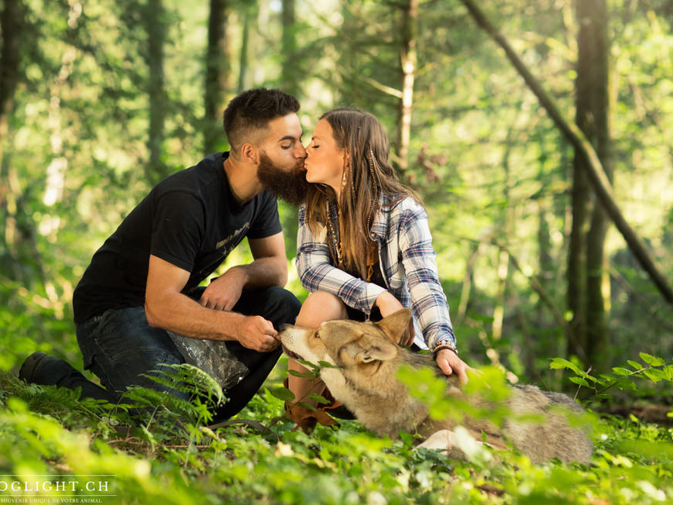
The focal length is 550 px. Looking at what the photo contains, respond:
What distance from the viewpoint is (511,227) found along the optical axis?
12.2 metres

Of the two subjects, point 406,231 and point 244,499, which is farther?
point 406,231

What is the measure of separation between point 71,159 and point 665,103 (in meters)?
11.6

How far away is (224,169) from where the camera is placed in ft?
15.0

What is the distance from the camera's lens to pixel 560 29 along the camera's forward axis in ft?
35.6

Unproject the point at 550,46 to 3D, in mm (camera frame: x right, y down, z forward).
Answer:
(3794, -3663, 9653)

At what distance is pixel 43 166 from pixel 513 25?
14279mm

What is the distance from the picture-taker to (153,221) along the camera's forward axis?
4.15 meters

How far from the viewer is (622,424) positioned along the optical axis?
4841 mm

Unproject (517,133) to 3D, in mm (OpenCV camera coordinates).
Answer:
(3839, -2518, 11544)

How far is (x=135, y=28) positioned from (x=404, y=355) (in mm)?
10066

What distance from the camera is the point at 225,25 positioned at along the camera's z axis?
9569mm

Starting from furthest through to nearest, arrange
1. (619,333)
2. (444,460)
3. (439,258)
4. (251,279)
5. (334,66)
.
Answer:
(439,258), (619,333), (334,66), (251,279), (444,460)

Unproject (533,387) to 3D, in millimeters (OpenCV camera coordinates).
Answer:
(1344, 923, 3720)

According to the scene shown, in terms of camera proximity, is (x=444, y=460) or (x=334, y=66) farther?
(x=334, y=66)

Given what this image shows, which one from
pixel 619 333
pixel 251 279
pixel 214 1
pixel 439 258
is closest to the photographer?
pixel 251 279

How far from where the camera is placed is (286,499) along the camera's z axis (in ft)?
5.87

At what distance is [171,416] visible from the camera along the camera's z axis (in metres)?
3.22

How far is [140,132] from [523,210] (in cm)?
914

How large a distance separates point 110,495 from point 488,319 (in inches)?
173

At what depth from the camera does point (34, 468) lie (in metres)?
1.60

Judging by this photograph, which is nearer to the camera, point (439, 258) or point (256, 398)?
point (256, 398)

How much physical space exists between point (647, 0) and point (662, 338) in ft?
25.1
